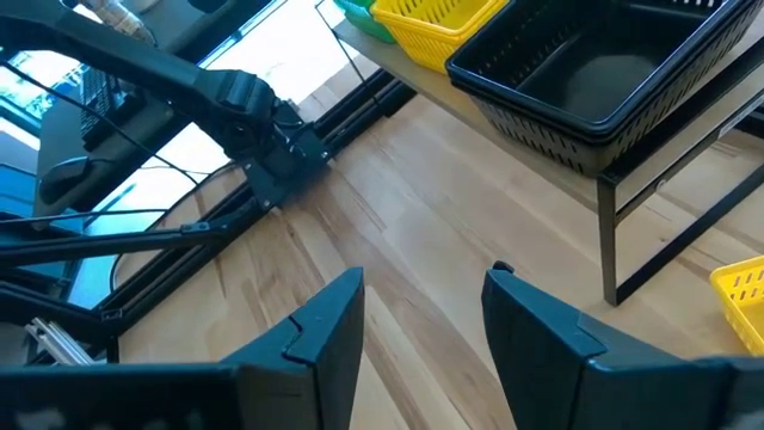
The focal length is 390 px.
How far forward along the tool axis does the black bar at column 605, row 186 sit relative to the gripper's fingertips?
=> roughly 3.9 in
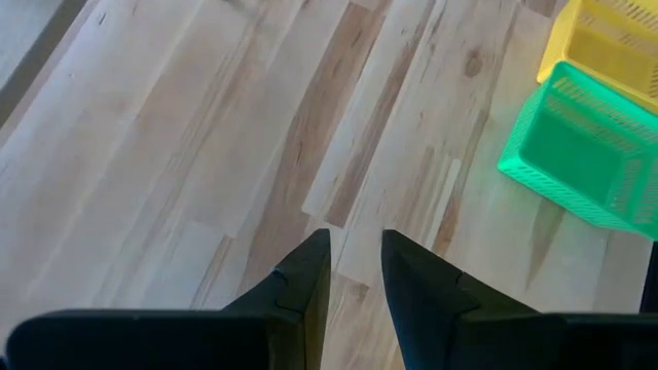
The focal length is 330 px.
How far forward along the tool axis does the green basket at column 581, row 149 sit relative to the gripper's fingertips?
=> roughly 10.1 in
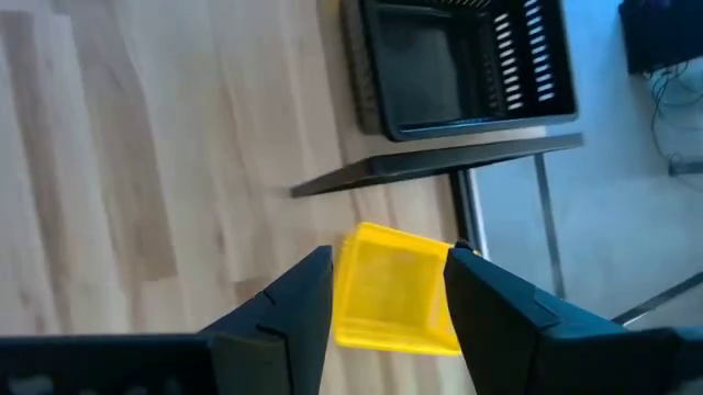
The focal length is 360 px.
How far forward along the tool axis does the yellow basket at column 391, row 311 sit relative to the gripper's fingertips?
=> roughly 9.3 in
